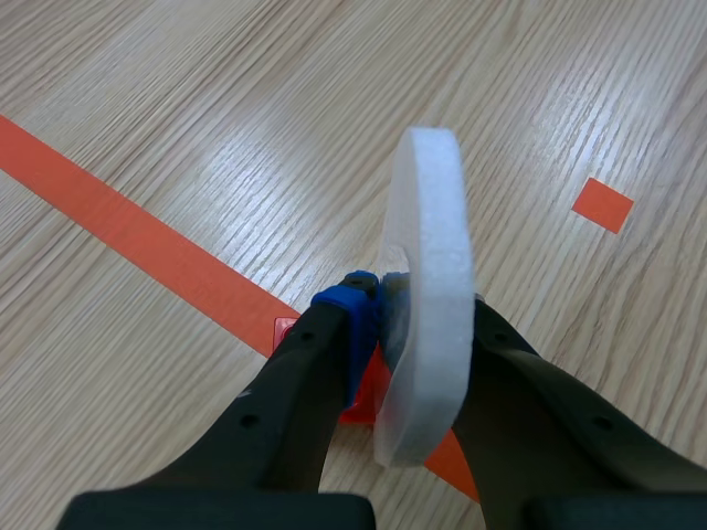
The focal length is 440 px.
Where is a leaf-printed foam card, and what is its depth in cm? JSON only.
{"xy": [430, 254], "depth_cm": 9.4}
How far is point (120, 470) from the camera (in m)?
0.145
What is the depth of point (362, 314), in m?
0.142
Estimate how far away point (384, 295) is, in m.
0.146
